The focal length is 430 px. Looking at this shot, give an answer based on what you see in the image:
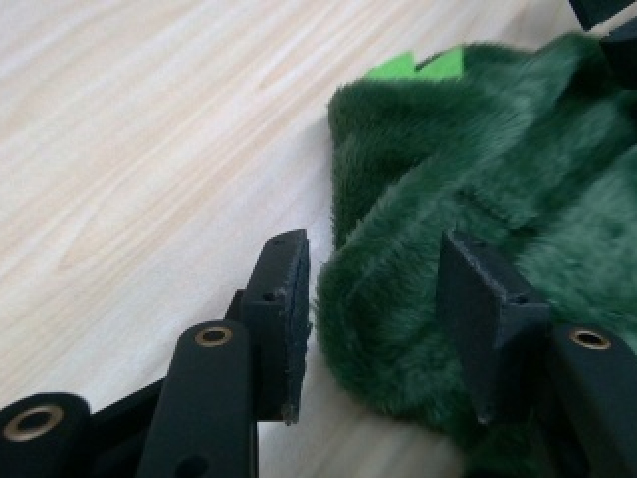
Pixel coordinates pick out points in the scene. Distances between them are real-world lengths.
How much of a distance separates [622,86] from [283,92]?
0.120 m

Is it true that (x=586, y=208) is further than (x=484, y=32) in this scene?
No

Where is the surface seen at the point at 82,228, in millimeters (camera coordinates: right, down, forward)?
(-83, -4, 155)

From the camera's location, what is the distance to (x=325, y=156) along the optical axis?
0.530 ft

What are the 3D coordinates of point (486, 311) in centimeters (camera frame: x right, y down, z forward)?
(2.9, 1.3, 7.4)

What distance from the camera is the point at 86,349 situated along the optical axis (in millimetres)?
135

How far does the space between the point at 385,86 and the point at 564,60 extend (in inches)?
2.10

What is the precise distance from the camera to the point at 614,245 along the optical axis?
10.3 centimetres

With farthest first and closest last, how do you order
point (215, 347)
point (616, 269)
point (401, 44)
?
point (401, 44) > point (616, 269) > point (215, 347)

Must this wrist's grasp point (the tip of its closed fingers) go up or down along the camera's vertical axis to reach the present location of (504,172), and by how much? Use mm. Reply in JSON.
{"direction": "up", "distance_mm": 27}

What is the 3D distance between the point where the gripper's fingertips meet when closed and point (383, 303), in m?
0.010

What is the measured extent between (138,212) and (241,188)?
1.47 inches

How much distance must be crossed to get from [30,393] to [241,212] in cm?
8.4

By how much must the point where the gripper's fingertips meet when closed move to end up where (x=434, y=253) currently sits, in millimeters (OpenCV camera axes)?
(18, -3, 4)

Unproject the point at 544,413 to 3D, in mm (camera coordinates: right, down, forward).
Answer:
(36, 28, 67)

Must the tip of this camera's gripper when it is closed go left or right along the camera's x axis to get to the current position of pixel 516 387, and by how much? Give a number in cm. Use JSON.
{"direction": "right", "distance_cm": 1.9}

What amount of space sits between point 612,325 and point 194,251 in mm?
121

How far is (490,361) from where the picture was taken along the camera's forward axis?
0.236ft

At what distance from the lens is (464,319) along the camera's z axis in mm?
83

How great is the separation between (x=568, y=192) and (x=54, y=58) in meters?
0.214

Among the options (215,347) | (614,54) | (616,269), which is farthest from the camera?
(614,54)

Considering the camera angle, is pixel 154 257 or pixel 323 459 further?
pixel 154 257

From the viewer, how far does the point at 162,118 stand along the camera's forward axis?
17.6 centimetres

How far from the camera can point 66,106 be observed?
0.182 meters

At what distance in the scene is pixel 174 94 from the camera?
18.1cm

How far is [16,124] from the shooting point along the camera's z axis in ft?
0.588
